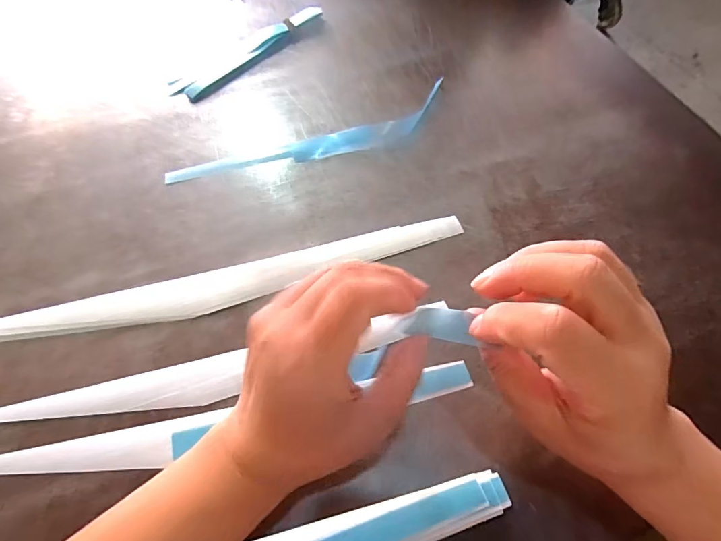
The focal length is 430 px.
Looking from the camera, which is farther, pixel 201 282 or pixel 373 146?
pixel 373 146

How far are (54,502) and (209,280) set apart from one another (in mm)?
178

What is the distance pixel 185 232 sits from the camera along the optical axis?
0.386m

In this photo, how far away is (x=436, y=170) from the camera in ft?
1.386

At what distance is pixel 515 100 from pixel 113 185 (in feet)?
1.385

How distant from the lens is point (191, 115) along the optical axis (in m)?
0.472

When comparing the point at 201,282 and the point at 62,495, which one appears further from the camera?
the point at 201,282

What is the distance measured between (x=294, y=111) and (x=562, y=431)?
407mm

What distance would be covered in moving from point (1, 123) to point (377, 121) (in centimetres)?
40.4

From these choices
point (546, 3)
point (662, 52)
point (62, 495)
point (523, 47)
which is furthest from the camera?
point (662, 52)

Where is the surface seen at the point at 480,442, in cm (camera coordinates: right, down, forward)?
(8.2, 11.7, 29.5)

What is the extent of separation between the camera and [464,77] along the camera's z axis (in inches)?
19.41

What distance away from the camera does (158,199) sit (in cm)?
40.9

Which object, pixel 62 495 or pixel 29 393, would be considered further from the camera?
pixel 29 393

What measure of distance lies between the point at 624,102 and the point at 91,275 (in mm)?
547

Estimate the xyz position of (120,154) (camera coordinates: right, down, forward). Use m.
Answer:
(-0.242, -0.118, 0.438)

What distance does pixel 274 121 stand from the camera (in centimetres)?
46.6

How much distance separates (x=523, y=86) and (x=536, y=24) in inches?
5.15

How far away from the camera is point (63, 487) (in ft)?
0.929

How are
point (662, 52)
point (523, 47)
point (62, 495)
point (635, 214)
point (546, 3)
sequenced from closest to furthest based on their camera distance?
1. point (62, 495)
2. point (635, 214)
3. point (523, 47)
4. point (546, 3)
5. point (662, 52)

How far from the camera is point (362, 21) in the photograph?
55.8 centimetres

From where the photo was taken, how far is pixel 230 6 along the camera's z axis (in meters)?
0.591

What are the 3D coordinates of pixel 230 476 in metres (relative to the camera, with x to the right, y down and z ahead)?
(-0.063, 0.100, 0.209)
